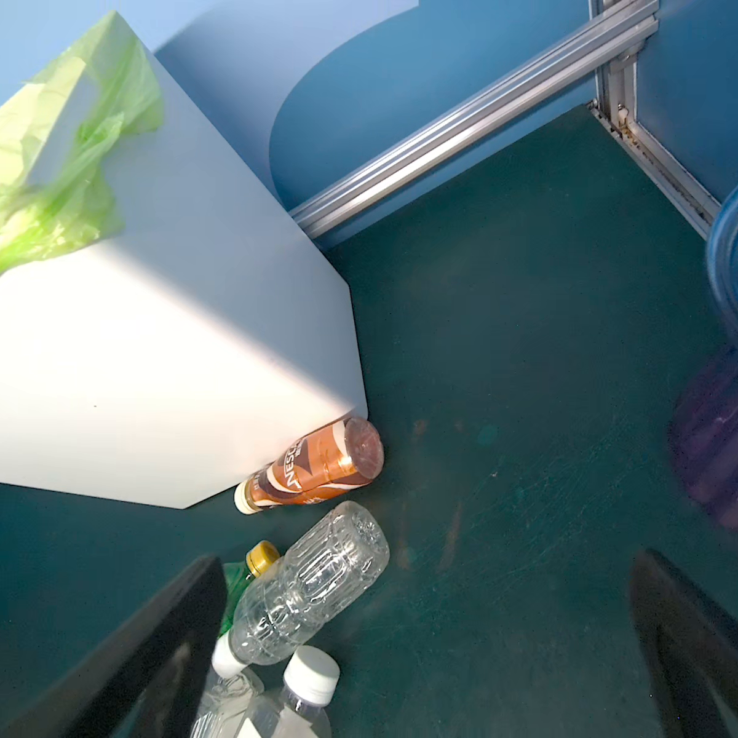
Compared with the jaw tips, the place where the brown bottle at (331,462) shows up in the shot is higher.
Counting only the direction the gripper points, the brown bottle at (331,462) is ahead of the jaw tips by 214 millimeters.
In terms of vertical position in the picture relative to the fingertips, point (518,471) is further up.
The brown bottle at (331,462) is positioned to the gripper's left.
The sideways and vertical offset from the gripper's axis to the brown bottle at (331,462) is 67 millimeters to the left and 161 millimeters down.
